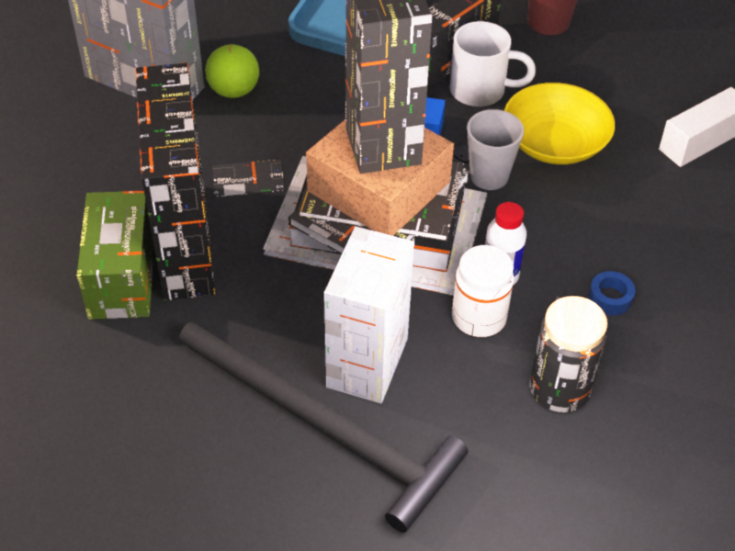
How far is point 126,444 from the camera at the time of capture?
4.082 ft

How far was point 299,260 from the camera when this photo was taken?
4.605 ft

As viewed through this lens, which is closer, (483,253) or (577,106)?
(483,253)

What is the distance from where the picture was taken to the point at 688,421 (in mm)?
1271

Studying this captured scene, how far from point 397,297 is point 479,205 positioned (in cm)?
29.2

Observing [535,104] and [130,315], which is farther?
[535,104]

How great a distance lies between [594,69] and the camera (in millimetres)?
1631

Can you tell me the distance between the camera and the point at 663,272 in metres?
1.40

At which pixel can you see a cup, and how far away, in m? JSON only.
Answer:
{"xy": [490, 159], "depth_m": 1.434}

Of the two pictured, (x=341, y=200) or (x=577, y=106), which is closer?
(x=341, y=200)

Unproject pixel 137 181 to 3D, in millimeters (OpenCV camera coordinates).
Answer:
(-284, -116, 1485)

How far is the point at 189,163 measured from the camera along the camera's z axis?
1227 mm

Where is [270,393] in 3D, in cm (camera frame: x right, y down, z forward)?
(-10.2, 12.4, 126.5)

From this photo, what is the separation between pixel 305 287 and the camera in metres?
1.38

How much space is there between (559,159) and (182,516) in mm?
628

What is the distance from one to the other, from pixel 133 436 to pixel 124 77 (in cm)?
53.3

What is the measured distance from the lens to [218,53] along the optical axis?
1547 millimetres

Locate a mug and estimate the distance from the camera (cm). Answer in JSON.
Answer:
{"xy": [484, 73], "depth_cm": 153.7}

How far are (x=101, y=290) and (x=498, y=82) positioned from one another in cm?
58.7
